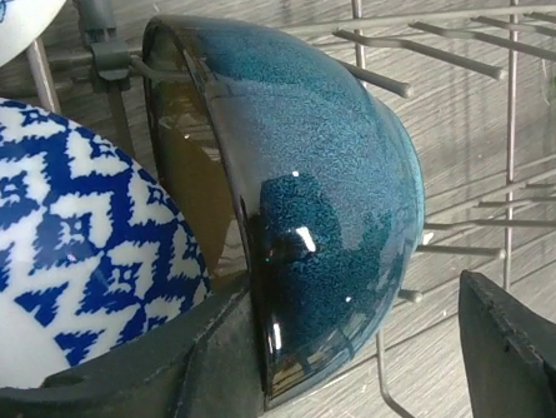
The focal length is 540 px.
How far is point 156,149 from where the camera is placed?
0.735 ft

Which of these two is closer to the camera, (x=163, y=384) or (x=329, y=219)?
(x=163, y=384)

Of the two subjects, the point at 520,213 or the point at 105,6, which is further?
the point at 520,213

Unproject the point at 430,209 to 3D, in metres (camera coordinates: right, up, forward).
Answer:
(0.098, 0.000, 0.336)

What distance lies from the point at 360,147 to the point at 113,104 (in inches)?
4.85

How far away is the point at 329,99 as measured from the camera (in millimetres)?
136

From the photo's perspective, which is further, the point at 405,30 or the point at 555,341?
the point at 405,30

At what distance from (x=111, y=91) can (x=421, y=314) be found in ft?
0.804

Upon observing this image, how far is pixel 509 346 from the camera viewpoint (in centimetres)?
8.2

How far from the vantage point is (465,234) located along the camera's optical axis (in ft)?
1.175

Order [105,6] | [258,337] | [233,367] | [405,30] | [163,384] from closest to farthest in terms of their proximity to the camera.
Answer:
[163,384] < [233,367] < [258,337] < [105,6] < [405,30]

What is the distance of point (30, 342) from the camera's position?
0.122 meters

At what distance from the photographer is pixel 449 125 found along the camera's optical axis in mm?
327

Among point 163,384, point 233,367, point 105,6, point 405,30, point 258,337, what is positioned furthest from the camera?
point 405,30

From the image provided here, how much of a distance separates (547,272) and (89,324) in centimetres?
40.0

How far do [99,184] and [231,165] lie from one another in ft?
0.126

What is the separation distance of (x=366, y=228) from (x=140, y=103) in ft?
0.453

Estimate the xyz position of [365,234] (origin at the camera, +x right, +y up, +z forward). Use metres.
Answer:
(0.022, -0.006, 0.132)

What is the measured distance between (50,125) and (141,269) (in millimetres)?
42

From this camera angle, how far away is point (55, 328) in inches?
4.86

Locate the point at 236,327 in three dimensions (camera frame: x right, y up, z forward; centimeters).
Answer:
(-0.8, -2.3, 10.9)

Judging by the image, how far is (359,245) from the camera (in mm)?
131

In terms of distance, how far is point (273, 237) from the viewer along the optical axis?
0.119 m
